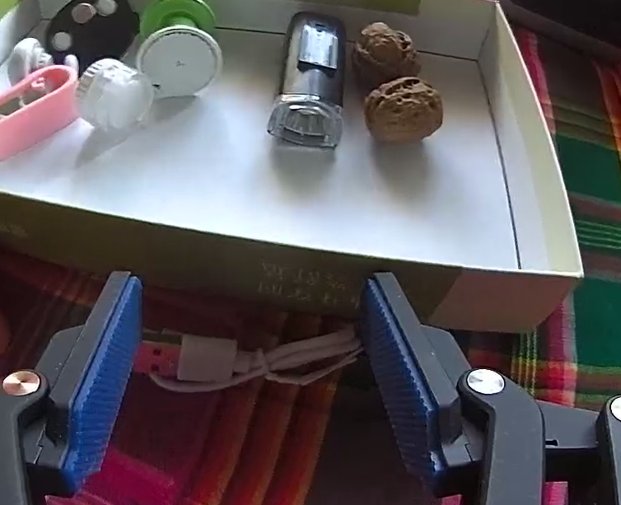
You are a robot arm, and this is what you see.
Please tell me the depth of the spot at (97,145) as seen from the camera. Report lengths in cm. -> 18.0
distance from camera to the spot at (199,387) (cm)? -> 13.4
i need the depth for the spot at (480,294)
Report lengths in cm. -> 13.0
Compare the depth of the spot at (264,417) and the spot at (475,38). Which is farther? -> spot at (475,38)
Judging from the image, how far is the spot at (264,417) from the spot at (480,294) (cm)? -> 6.6
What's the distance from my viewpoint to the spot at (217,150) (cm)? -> 18.4
